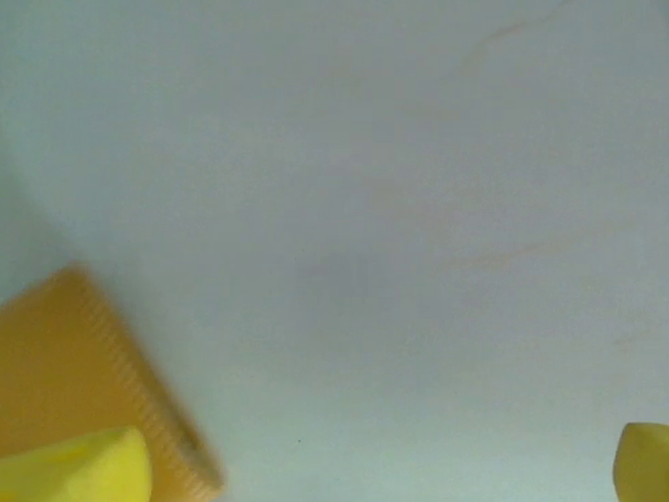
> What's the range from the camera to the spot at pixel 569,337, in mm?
Roughly 168 mm.
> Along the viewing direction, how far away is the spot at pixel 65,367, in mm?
The spot at pixel 65,367 sits about 150 mm away.
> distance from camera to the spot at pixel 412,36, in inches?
Looks like 6.9 in.
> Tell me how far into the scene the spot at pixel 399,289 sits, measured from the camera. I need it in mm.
Approximately 170 mm.
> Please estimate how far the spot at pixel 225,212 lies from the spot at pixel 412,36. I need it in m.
0.083 m or so.
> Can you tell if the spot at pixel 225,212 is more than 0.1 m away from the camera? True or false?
true
